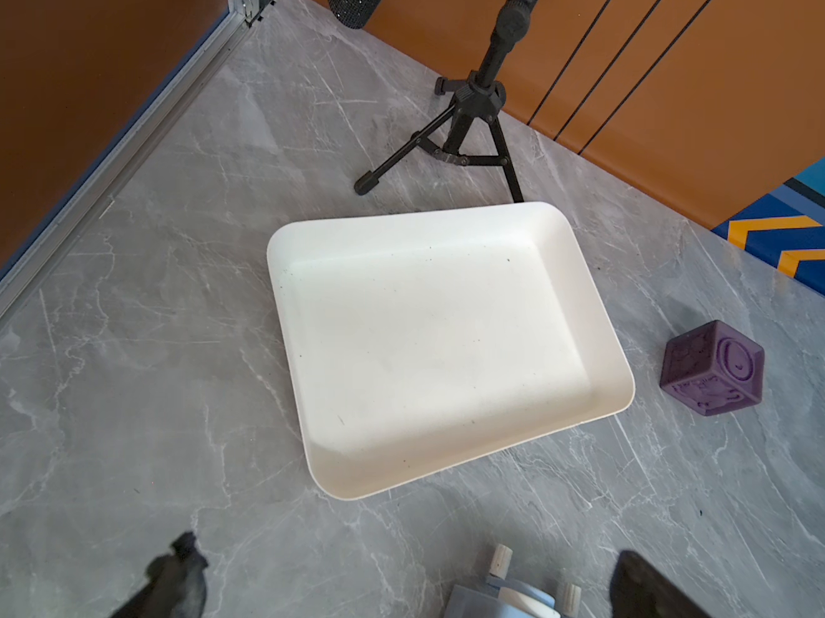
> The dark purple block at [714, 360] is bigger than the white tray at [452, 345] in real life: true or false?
false
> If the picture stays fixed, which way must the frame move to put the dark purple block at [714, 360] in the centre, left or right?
right
